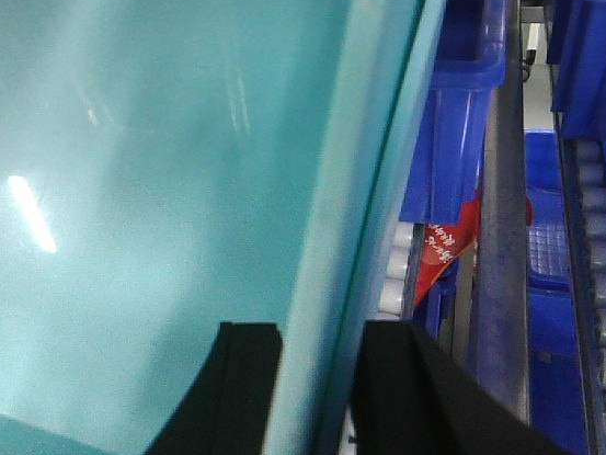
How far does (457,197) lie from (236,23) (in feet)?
0.91

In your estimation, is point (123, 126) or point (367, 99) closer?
point (367, 99)

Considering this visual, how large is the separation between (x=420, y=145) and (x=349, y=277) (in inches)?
12.51

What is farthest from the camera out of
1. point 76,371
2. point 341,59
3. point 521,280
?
point 521,280

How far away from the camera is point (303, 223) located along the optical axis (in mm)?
231

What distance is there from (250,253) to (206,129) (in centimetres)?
5.6

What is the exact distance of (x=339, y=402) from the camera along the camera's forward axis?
0.353 ft

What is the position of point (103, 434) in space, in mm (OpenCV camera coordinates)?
(-78, 81, 219)

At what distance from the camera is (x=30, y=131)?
0.748 ft

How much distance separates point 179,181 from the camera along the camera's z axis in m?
0.23

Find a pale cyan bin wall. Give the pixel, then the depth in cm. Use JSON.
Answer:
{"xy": [130, 185], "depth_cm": 22.4}

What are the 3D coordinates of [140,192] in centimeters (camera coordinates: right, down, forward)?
(-6.6, -1.4, 22.3)

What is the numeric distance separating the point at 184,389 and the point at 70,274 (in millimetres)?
65

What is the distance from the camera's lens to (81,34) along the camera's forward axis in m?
0.23

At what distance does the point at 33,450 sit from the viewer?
217 millimetres

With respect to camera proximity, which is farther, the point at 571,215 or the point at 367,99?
the point at 571,215

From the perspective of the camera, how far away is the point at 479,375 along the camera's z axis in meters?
0.37

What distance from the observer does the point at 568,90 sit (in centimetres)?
50.3
